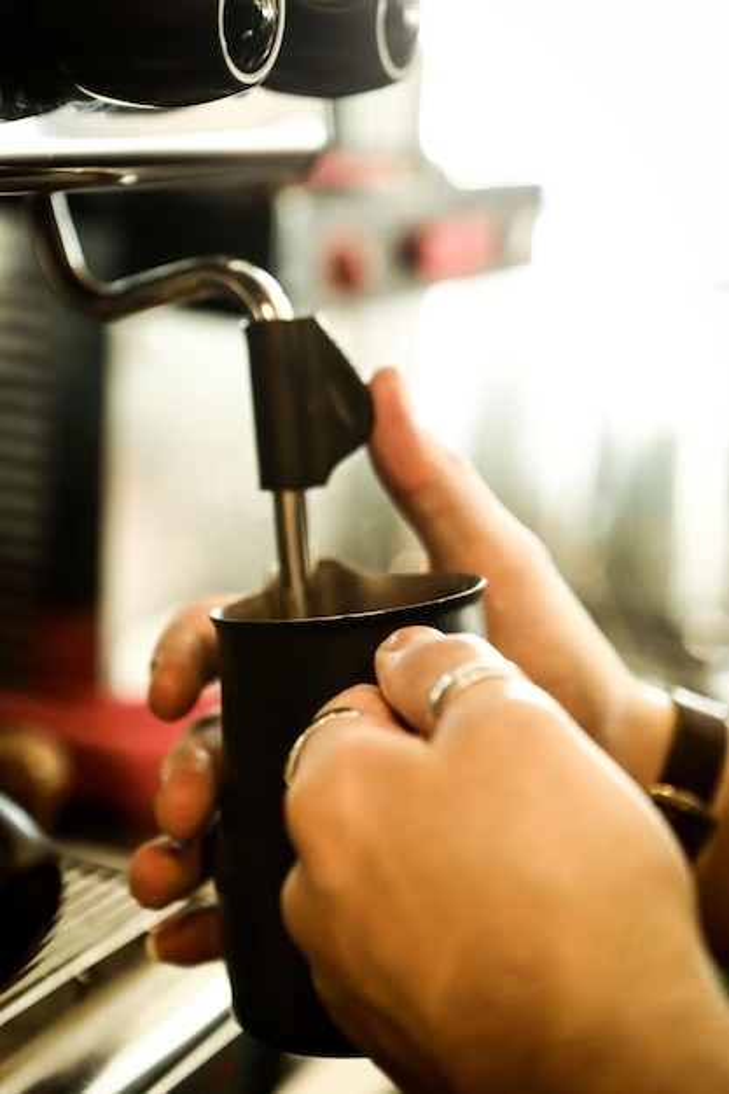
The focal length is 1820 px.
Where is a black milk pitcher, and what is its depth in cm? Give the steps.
Location: (261, 748)
Edges: (243, 1028), (341, 567)
Size in pixels = √((341 − 243)² + (1028 − 567)²) = 471 px
Real size ≈ 11.3 cm
Depth = focal length × real size / size in pixels = 1820 × 11.3 / 471 = 43.7 cm
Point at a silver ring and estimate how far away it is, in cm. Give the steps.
Location: (467, 680)
Edges: (429, 698), (513, 663)
Size in pixels = √((513 − 429)² + (698 − 663)²) = 91 px
Real size ≈ 2.1 cm
Depth = focal length × real size / size in pixels = 1820 × 2.1 / 91 = 42.0 cm
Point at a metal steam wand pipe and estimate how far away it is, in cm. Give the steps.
Location: (177, 292)
Edges: (62, 194), (306, 614)
Size in pixels = √((306 − 62)² + (614 − 194)²) = 486 px
Real size ≈ 13.2 cm
Depth = focal length × real size / size in pixels = 1820 × 13.2 / 486 = 49.4 cm
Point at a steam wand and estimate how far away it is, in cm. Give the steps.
Location: (280, 373)
Edges: (63, 194), (329, 470)
Size in pixels = √((329 − 63)² + (470 − 194)²) = 383 px
Real size ≈ 10.0 cm
Depth = focal length × real size / size in pixels = 1820 × 10.0 / 383 = 47.5 cm
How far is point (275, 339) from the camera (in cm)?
46.8
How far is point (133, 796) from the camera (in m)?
0.704
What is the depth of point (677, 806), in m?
0.589
